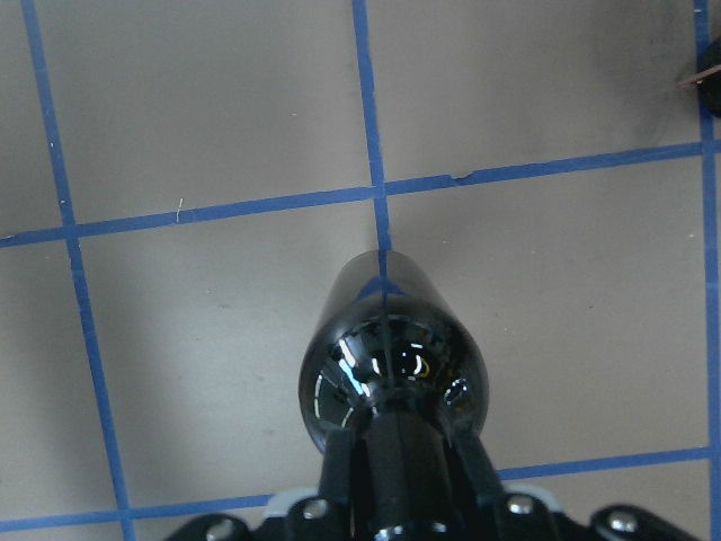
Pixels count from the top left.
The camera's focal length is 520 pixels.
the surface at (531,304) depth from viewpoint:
40.3 cm
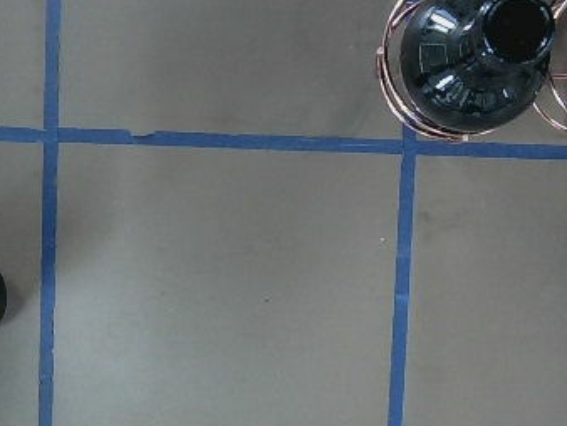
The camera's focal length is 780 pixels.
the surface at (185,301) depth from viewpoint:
54.9 cm
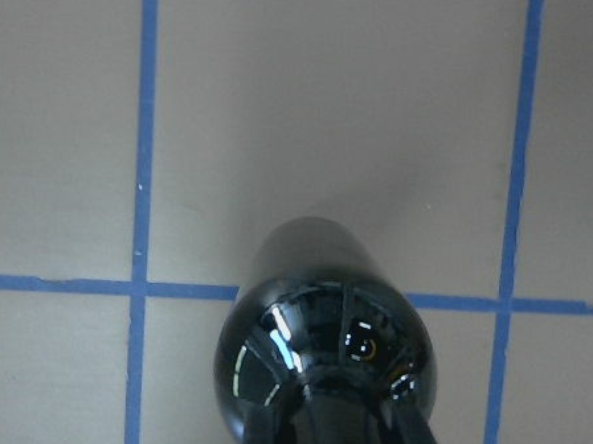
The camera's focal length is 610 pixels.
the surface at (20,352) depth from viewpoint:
40.2 cm
